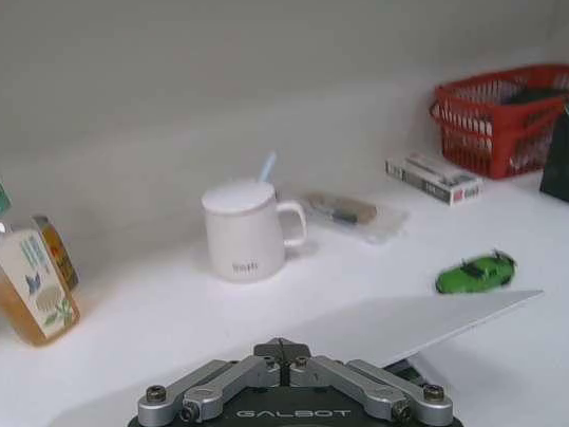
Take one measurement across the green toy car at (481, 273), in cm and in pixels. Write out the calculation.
Physical size ≈ 8.7 cm
Opposite edges: (436, 288), (516, 263)
Size in the image = √((516 - 436)² + (288 - 263)²) = 84 px
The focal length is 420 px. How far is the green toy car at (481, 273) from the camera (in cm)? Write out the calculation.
Depth = focal length × physical size / size in the image = 420 × 8.7 / 84 = 43.5 cm
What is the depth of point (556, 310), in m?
0.40
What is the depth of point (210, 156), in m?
0.63
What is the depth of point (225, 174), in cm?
65.4
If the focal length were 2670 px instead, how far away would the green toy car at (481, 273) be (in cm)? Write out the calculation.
Depth = focal length × physical size / size in the image = 2670 × 8.7 / 84 = 276.5 cm
